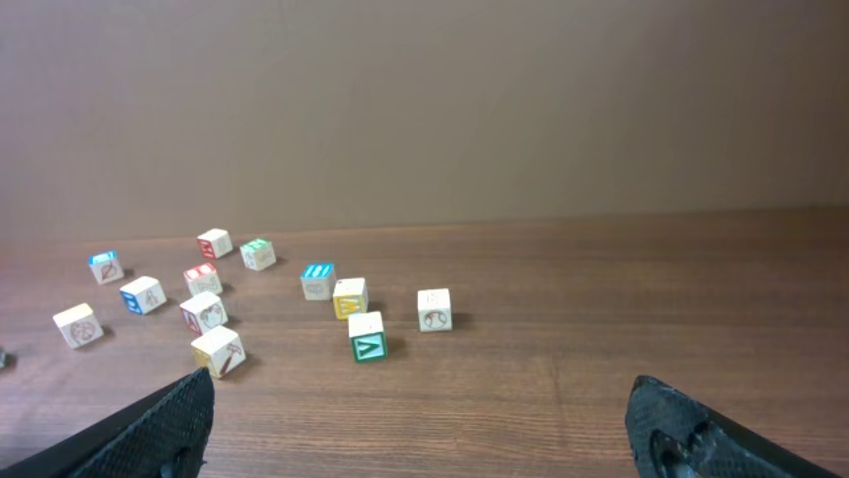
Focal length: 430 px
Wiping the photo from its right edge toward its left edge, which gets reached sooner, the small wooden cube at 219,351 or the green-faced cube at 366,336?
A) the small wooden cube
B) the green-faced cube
B) the green-faced cube
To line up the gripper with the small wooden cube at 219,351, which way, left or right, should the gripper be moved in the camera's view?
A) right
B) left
B) left
